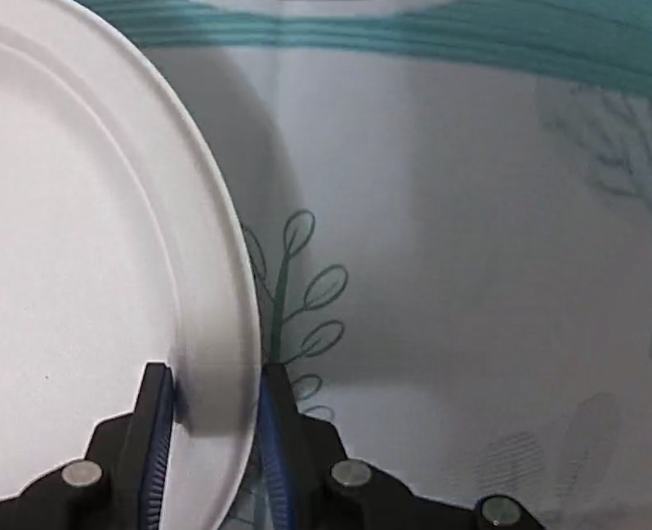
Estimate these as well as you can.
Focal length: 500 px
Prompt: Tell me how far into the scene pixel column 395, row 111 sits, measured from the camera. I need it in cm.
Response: Looks like 14 centimeters.

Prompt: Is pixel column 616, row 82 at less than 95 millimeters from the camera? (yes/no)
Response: No.

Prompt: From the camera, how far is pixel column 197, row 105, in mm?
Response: It's roughly 136 millimeters from the lens.

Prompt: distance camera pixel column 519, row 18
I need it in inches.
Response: 5 inches.

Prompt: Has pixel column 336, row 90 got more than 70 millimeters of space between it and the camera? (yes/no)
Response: Yes.

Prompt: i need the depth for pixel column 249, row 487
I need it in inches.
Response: Close to 5 inches.

